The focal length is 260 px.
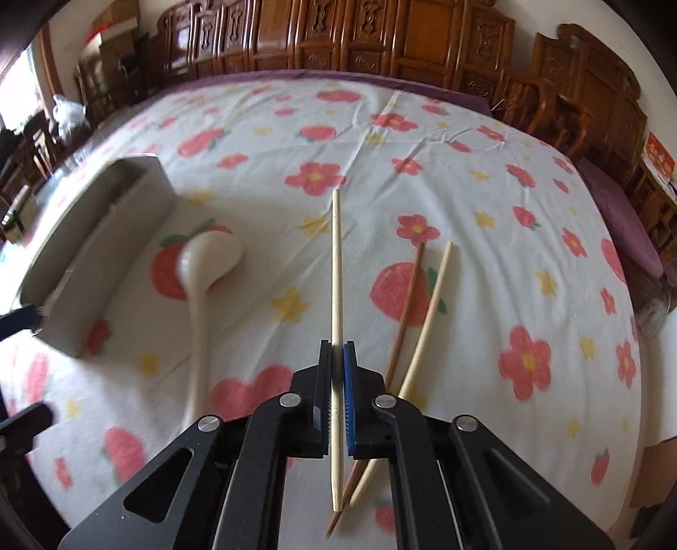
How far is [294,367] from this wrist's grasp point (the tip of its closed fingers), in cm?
3.4

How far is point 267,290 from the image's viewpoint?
0.174 metres

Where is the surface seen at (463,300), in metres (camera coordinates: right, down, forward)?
(0.090, 0.010, 0.170)

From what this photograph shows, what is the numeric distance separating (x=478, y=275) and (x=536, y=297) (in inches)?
2.39

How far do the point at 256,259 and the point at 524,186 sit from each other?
32.6cm

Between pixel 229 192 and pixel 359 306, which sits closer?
pixel 359 306

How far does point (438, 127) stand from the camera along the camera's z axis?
31.3 cm

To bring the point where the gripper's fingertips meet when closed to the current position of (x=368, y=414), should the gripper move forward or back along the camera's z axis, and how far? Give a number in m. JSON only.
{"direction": "back", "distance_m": 0.052}

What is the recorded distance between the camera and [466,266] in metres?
0.185

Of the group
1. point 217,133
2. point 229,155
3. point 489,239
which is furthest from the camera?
point 217,133

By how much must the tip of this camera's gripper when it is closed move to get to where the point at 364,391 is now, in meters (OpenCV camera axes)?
(0.008, 0.001, -0.043)

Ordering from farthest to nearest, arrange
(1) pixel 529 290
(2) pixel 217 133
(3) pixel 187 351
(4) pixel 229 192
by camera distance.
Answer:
(2) pixel 217 133 → (4) pixel 229 192 → (1) pixel 529 290 → (3) pixel 187 351

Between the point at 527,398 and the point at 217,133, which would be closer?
the point at 527,398

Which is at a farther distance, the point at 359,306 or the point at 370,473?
the point at 359,306

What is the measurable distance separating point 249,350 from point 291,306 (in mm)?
40

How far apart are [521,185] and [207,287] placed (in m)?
0.359

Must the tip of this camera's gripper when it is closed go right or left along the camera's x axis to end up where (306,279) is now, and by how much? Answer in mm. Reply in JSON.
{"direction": "left", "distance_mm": 22}

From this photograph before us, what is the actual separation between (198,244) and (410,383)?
0.549ft

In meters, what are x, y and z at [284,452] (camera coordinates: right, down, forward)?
(-0.016, 0.049, 0.064)

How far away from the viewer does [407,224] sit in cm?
20.6

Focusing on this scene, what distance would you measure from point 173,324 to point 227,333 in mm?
46

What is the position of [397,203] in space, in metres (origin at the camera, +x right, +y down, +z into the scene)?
(0.053, -0.072, 0.218)

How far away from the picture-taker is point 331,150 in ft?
0.868

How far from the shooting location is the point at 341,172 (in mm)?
241

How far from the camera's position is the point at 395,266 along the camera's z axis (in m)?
0.184

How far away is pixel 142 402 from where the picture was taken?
0.128 meters

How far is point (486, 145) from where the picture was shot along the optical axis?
0.980ft
